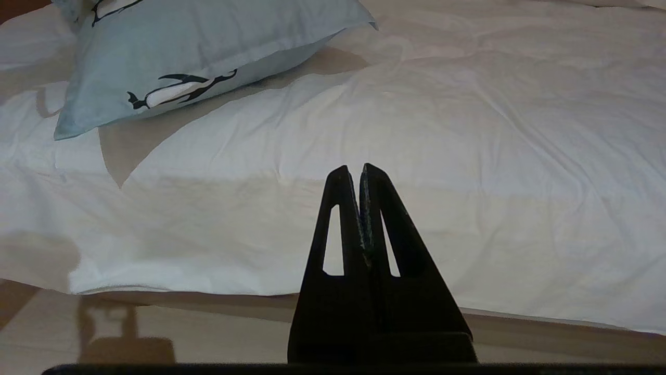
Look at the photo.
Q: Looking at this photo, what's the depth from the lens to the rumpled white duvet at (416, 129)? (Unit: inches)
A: 15.9 in.
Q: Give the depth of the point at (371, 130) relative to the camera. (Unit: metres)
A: 0.406 m.
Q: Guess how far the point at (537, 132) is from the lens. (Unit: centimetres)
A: 40.2 cm.
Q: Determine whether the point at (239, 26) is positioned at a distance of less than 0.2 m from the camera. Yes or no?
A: No.
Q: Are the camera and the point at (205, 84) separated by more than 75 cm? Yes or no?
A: No.
